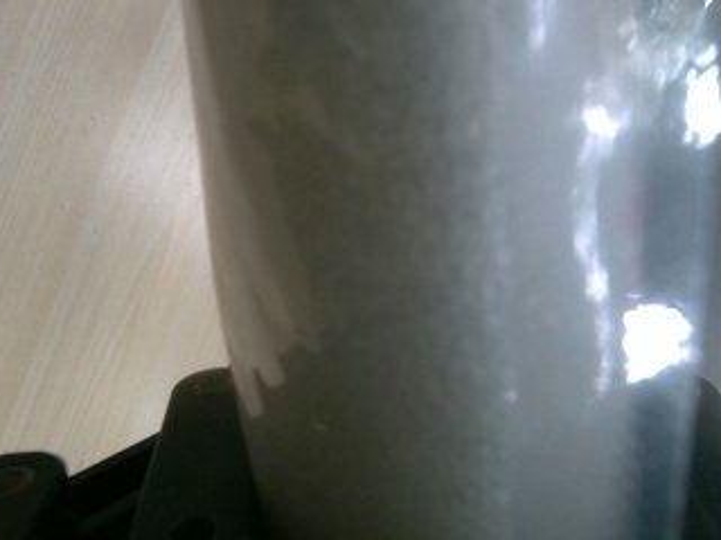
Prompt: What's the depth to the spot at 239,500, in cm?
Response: 5.7

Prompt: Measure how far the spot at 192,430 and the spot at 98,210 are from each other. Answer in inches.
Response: 7.5

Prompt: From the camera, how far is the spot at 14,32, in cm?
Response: 16.0

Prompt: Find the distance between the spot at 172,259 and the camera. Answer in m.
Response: 0.298

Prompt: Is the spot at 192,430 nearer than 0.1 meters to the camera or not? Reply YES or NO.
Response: YES.

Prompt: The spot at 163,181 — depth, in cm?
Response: 26.1

